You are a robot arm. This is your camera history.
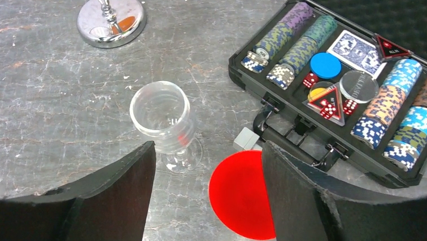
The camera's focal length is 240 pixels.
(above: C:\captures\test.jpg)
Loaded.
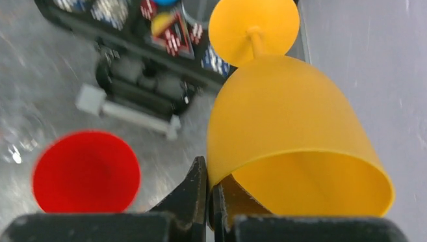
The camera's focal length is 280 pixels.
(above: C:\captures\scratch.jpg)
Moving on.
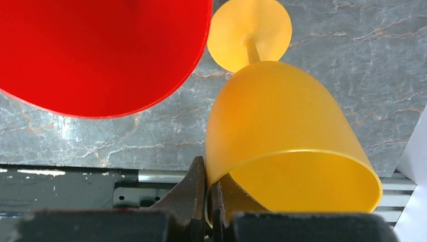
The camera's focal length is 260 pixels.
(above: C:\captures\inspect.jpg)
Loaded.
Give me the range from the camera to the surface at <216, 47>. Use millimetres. 237 millimetres
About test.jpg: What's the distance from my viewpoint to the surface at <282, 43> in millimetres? 425 millimetres
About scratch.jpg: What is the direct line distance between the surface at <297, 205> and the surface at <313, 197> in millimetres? 10 millimetres
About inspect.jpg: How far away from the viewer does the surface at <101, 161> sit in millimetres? 284 millimetres
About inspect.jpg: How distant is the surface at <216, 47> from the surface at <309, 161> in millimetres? 133 millimetres
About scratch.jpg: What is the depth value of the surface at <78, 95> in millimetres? 397 millimetres
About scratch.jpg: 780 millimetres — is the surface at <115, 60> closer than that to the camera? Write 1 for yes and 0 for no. 1
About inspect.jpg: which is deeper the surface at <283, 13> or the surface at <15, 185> The surface at <15, 185>
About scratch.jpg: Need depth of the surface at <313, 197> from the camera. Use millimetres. 146 millimetres
